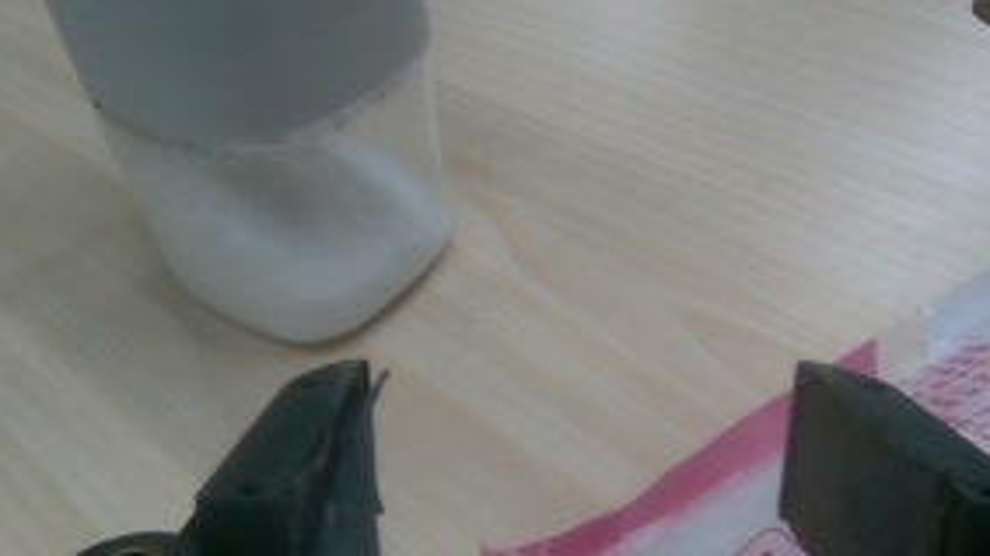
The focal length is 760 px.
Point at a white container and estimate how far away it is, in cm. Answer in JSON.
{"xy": [246, 43], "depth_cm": 14.8}
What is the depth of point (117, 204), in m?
0.263
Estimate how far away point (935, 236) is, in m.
0.240
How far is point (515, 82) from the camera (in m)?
0.311
